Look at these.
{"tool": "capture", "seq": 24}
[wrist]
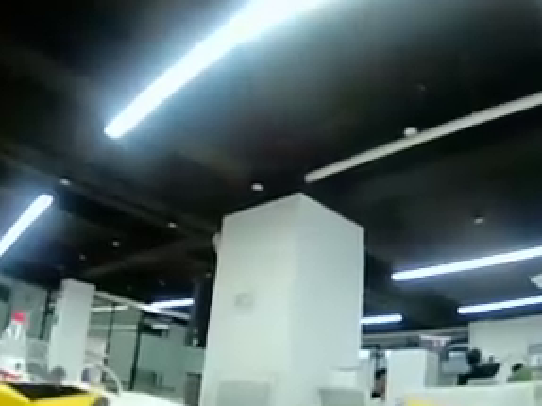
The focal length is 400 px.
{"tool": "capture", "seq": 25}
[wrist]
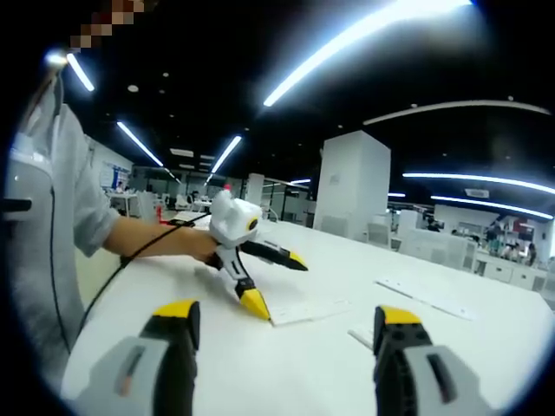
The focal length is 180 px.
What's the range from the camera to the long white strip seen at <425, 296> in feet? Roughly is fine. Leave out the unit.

1

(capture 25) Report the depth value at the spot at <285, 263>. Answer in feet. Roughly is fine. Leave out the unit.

1

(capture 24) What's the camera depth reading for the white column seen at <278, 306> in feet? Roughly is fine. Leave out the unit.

10

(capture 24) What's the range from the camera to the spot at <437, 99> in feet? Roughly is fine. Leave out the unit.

9

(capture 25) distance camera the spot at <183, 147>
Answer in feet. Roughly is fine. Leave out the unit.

13

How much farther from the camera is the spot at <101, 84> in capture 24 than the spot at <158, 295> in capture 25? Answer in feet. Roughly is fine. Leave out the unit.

8

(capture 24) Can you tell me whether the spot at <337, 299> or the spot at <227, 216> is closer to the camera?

spot at <337, 299>

